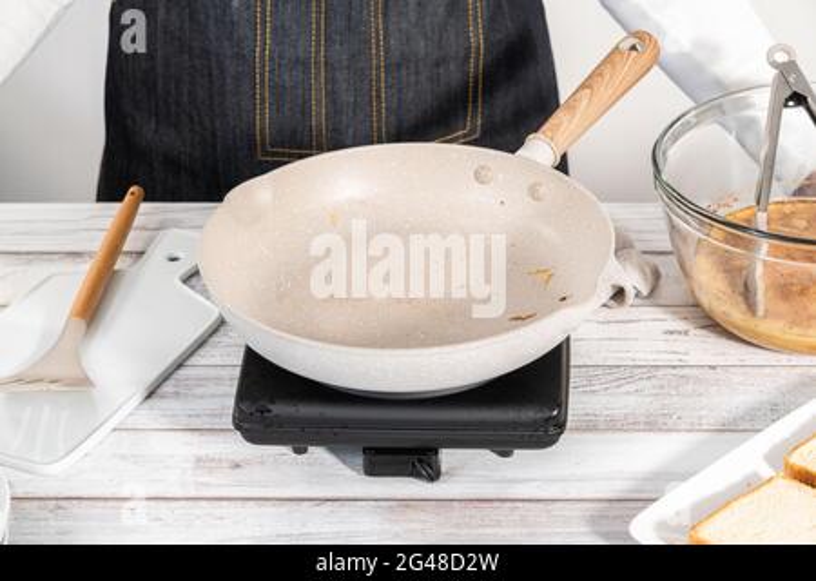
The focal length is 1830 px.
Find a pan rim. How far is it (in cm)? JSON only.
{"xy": [436, 349], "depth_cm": 118.0}
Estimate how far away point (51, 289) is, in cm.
149.1
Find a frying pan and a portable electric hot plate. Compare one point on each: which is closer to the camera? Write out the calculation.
Frying pan: at (399, 211), depth ≈ 140.3 cm
Portable electric hot plate: at (405, 422), depth ≈ 123.8 cm
Compare the depths: 123.8 < 140.3
Closer: portable electric hot plate
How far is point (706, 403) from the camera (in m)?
1.344
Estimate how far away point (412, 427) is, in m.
1.239
